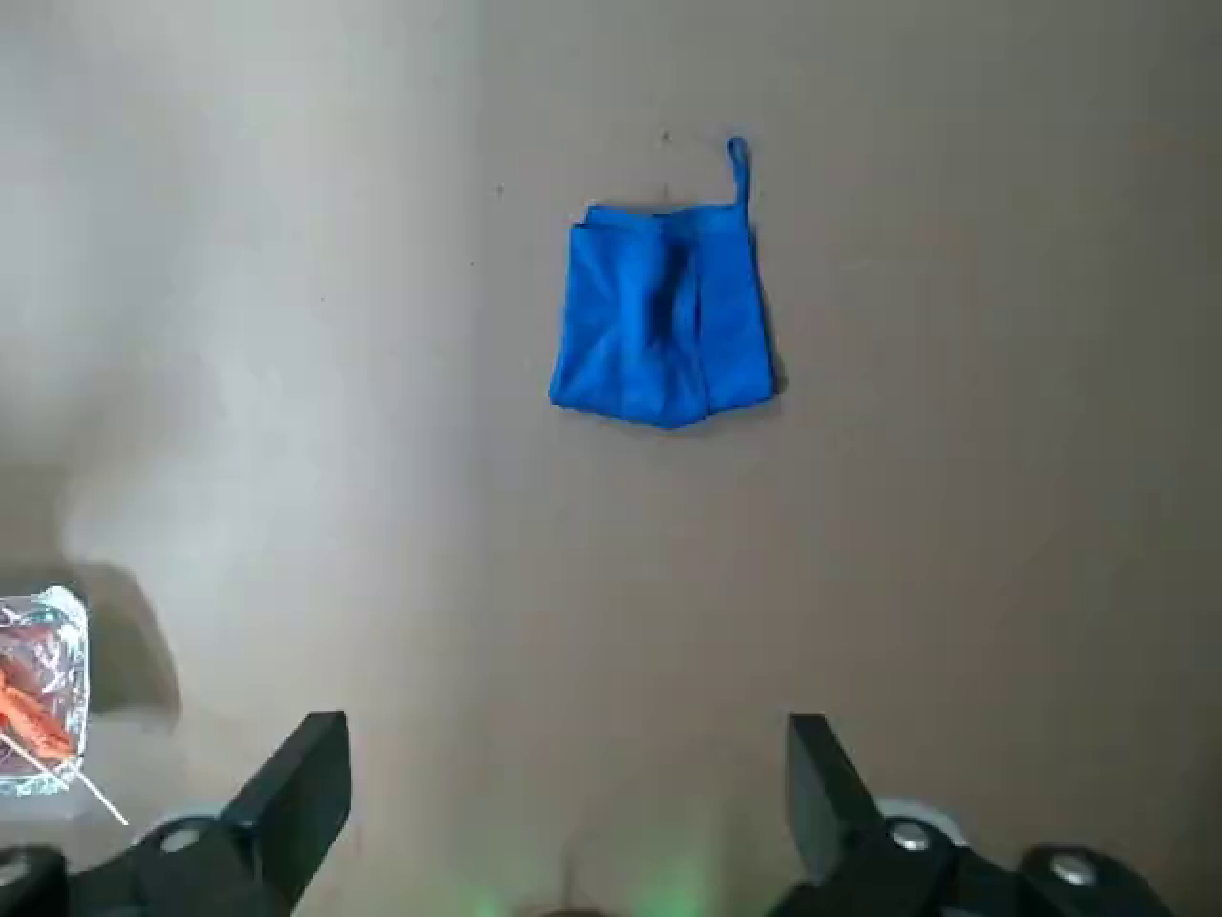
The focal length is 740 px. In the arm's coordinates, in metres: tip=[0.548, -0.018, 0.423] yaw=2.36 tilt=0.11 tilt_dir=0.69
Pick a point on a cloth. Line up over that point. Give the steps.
Cloth: at (663, 342)
Where the gripper would land: (608, 416)
Error right in the image: about 0.041 m
Error up in the image: about 0.054 m
Image right, in the arm's axes = (cos(yaw), sin(yaw)) = (cos(2.36), sin(2.36)) = (-0.710, 0.704)
Image up, in the arm's axes = (-sin(yaw), cos(yaw)) = (-0.704, -0.710)
Move = error right * image right + error up * image up = 0.041 * (-0.710, 0.704) + 0.054 * (-0.704, -0.710) = (-0.067, -0.009) m
Target = tip + move = (0.548, -0.018) + (-0.067, -0.009) = (0.481, -0.027) m
Length of the move = sqrt((-0.067)^2 + (-0.009)^2) = 0.068 m
Lined up before the move (within 0.02 m)? 0.068 >= 0.02, so no
